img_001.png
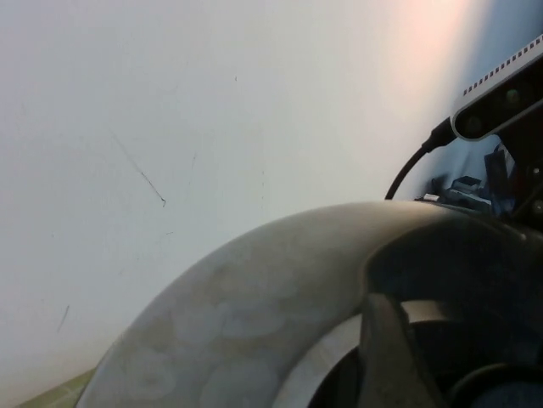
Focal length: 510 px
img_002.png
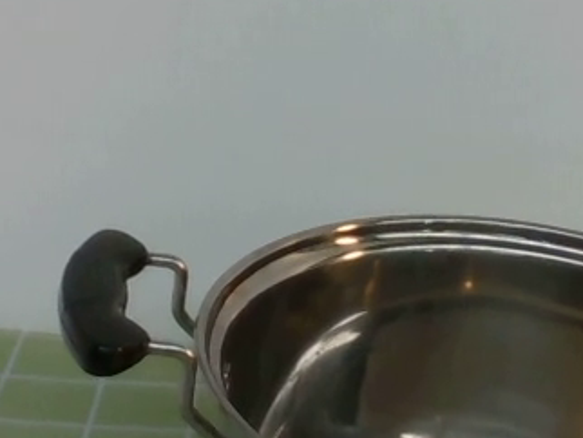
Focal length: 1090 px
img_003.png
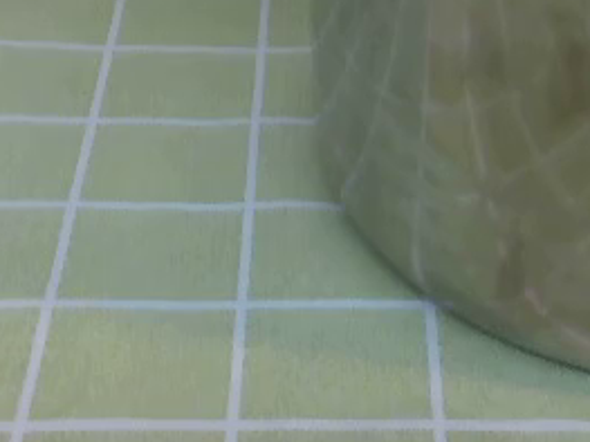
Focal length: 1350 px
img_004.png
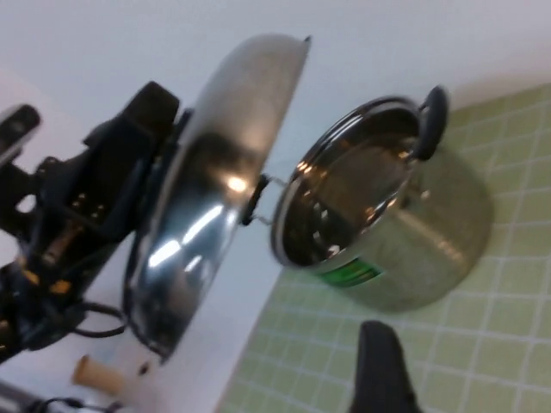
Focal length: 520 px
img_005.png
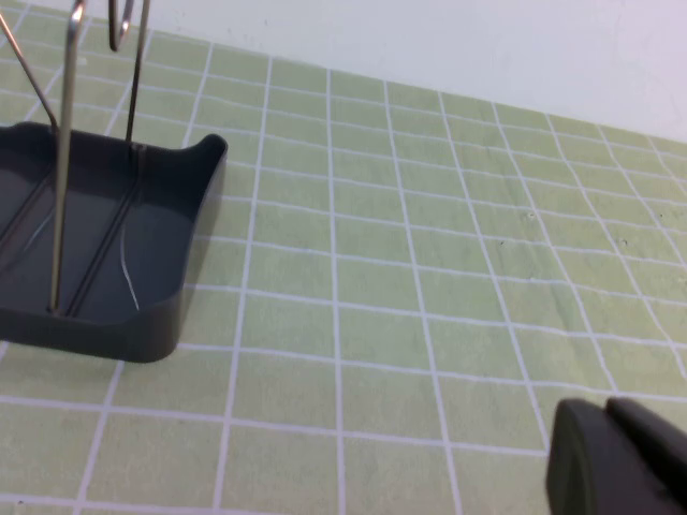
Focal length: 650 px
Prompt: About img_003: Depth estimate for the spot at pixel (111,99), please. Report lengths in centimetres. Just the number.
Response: 42.6

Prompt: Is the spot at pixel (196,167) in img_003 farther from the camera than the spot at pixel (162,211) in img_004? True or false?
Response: True.

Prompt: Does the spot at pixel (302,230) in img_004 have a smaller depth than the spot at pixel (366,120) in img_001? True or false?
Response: True.

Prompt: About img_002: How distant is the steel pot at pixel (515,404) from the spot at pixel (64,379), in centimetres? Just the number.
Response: 23.9

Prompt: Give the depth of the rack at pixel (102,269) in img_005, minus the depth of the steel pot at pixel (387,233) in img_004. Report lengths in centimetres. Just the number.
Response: -13.9

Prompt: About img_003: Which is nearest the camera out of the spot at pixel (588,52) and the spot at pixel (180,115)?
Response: spot at pixel (588,52)

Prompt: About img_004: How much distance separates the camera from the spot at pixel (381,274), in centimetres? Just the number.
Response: 50.8

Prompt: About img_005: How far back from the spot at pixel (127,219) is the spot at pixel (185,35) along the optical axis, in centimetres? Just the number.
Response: 18.0

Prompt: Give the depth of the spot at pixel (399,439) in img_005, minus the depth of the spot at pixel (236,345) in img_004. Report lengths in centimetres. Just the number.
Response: -48.9

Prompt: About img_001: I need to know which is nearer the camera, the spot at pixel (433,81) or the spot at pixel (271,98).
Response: spot at pixel (271,98)

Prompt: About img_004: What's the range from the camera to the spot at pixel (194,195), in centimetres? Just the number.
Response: 25.6

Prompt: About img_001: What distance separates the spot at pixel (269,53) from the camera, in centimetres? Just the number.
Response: 60.2

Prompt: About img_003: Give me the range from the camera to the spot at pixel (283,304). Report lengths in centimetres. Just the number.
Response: 35.5

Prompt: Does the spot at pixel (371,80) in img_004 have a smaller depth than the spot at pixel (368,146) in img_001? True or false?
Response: True.

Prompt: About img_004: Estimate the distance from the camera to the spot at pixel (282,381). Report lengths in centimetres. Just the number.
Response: 66.7

